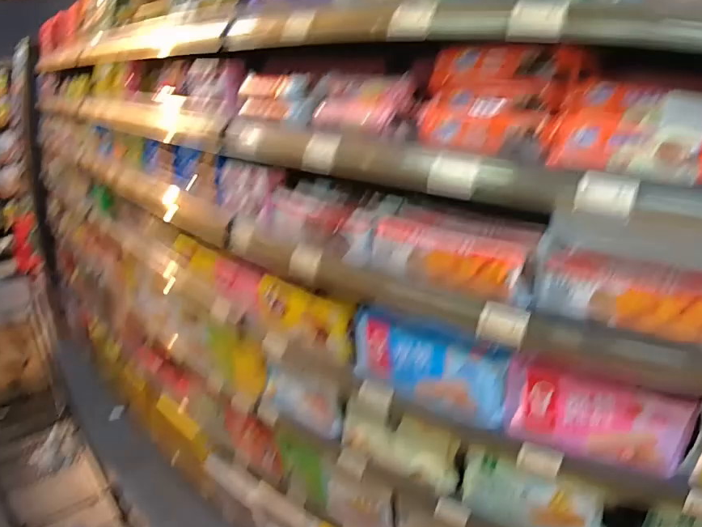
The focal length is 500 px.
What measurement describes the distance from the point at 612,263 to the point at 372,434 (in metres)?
0.62

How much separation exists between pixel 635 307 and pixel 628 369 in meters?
0.10

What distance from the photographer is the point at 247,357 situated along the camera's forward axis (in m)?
1.21

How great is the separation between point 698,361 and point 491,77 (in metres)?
0.47

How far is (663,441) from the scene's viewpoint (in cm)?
57.2

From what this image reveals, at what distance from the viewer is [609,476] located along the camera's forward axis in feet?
2.11

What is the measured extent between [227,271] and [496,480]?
72.5cm

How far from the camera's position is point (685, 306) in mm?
504

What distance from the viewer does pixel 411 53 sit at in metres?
0.86

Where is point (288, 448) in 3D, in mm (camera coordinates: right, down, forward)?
(-192, 488, 1267)

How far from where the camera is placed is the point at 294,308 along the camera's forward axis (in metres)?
1.01

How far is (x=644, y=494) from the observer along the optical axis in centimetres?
62.3

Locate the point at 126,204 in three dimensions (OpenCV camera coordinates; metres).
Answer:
(-0.805, -0.165, 1.617)

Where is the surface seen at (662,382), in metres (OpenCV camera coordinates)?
(0.396, 0.174, 0.555)

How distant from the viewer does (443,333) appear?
767 millimetres

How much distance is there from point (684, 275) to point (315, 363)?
728mm

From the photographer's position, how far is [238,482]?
1619 millimetres
